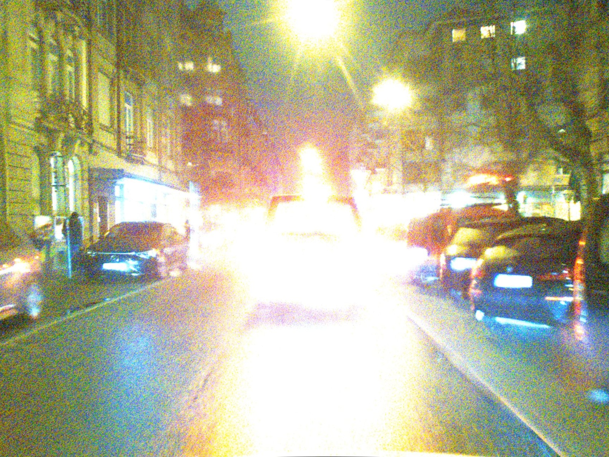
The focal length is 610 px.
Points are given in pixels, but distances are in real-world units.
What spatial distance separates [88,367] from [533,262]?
5289mm

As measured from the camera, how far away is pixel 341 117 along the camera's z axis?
26.3 metres

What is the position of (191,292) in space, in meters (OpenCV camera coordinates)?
(-2.58, 1.38, 14.13)

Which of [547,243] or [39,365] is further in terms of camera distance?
[547,243]

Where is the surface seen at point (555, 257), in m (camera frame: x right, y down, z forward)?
(3.06, 0.33, 7.40)

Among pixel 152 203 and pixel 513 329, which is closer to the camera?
pixel 513 329

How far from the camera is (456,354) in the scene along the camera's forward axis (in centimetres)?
741

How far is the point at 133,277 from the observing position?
1580cm

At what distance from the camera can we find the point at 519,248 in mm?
7593

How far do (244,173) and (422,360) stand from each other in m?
70.3

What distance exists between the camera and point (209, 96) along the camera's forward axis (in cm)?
6067

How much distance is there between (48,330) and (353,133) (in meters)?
19.1

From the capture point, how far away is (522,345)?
7.48 m

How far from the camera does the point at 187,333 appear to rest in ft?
28.0

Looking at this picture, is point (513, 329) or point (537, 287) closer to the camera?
point (537, 287)

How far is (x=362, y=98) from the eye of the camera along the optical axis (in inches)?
1025

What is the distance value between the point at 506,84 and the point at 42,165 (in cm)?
1514

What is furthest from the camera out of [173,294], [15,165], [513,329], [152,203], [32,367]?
[152,203]

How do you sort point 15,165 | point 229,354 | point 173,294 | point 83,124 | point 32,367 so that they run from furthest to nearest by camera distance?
point 83,124 > point 15,165 > point 173,294 > point 229,354 > point 32,367

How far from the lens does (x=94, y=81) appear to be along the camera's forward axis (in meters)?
23.0

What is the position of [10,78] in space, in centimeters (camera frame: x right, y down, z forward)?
(-778, -378, 1655)

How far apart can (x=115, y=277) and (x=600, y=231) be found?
509 inches

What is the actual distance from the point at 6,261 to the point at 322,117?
19147 millimetres
